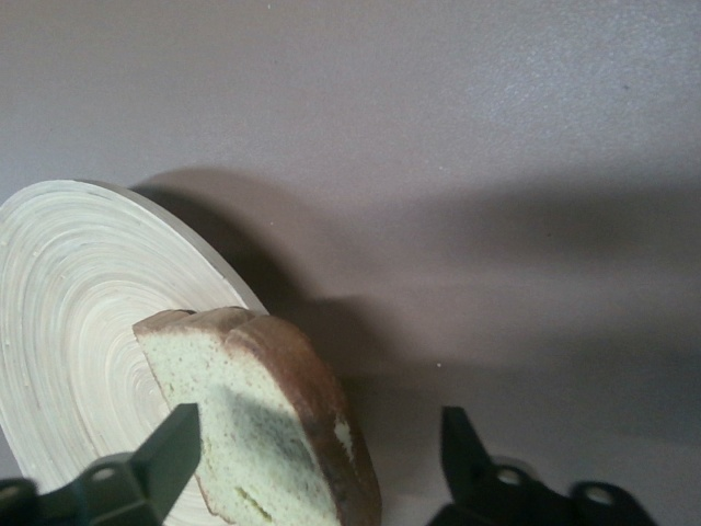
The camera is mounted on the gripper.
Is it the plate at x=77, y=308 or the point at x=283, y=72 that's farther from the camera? The plate at x=77, y=308
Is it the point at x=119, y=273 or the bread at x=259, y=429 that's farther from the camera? The point at x=119, y=273
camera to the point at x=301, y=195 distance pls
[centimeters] 19.7 centimeters
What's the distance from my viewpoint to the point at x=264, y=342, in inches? 5.4 inches
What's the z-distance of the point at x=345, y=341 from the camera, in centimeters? 20.4 centimeters
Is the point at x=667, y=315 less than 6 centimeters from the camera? No
